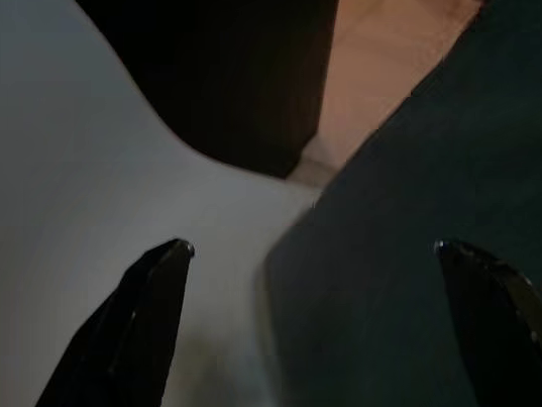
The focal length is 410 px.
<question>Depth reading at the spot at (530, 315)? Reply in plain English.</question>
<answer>It's about 7.3cm away.</answer>
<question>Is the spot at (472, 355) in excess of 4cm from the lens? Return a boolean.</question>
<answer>True</answer>
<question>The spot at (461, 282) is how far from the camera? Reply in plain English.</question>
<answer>That's 9.8cm.</answer>
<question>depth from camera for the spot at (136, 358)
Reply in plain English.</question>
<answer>Depth: 7.6cm.</answer>
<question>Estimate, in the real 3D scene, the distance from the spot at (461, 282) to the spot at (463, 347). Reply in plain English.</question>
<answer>Just about 1.5cm.</answer>
